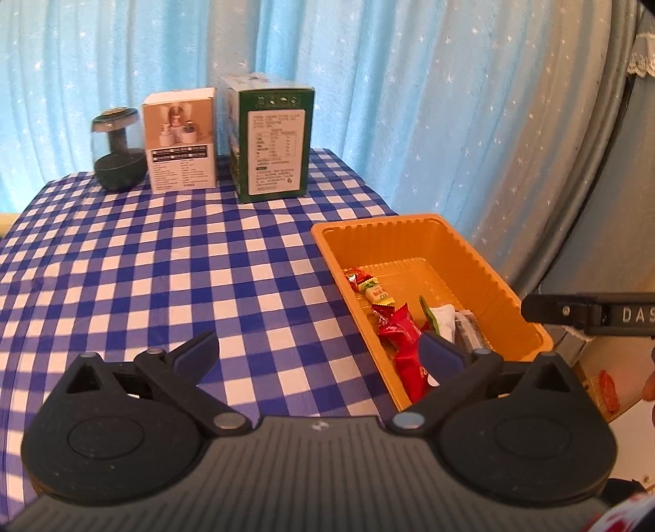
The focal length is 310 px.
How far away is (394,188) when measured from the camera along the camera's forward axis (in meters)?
0.941

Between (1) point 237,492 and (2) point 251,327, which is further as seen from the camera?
(2) point 251,327

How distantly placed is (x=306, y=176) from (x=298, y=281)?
0.229 metres

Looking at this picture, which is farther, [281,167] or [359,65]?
[359,65]

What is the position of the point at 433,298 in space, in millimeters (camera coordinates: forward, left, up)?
(404, -159, -55)

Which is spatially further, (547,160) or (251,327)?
(547,160)

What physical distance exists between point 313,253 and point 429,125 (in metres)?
0.603

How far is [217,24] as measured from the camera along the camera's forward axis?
51.4cm

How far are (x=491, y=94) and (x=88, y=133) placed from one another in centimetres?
126.4

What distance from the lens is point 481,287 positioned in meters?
0.366

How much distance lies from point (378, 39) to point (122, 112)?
66.4 cm

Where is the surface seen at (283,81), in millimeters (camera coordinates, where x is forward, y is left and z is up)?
(500, 67, 332)

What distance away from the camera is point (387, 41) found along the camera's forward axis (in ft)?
2.167

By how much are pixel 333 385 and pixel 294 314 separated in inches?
4.02

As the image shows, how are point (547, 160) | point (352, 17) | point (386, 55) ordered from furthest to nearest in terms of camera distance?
point (547, 160) > point (386, 55) > point (352, 17)

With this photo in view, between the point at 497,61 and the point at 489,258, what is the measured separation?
80.3 centimetres

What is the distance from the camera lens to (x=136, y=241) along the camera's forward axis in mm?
421

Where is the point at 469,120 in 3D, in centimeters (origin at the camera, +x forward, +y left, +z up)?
(76.2, -44.6, 41.2)

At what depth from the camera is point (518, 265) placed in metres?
1.079

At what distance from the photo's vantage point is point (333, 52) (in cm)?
62.8

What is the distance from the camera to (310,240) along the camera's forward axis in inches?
18.38

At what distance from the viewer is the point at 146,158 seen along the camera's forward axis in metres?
0.546

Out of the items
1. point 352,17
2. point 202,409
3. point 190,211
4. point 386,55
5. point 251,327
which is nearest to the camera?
point 202,409
